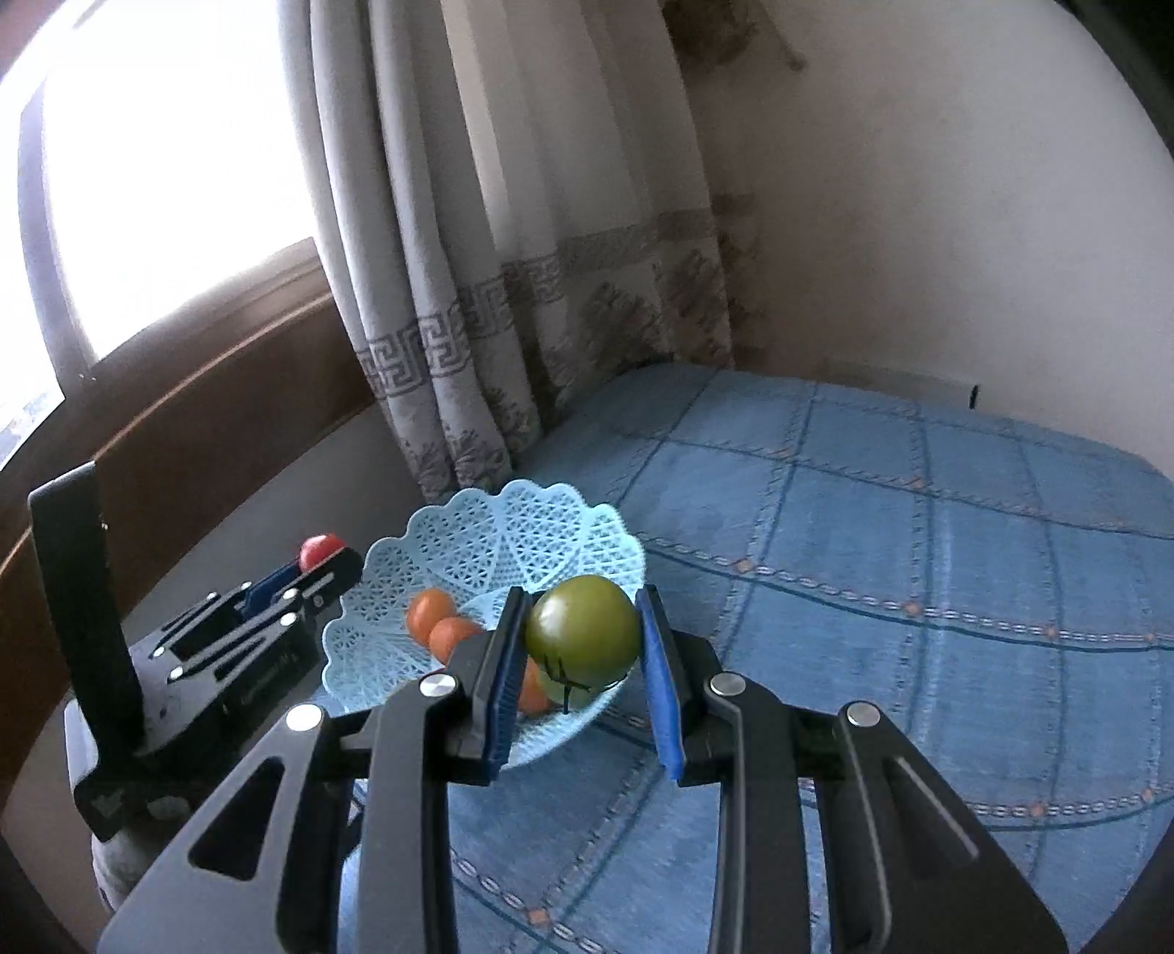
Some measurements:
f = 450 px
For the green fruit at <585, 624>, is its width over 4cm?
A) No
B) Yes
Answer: A
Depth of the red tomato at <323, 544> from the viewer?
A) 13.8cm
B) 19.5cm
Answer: B
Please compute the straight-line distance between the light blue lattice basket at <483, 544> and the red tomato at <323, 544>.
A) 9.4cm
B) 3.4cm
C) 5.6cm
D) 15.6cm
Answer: D
